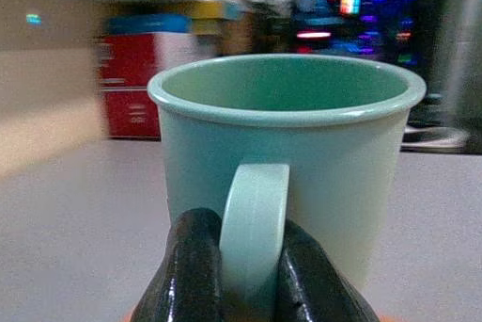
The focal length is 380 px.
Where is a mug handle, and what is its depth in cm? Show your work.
Location: (251, 238)
Edges: (221, 255), (277, 262)
Size in pixels = √((277 - 221)² + (262 - 255)²) = 56 px
Actual size ≈ 1.1 cm
Depth = focal length · actual size / size in pixels = 380 · 1.1 / 56 = 7.5 cm
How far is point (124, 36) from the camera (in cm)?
77.4
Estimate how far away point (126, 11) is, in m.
0.835
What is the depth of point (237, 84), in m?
0.159
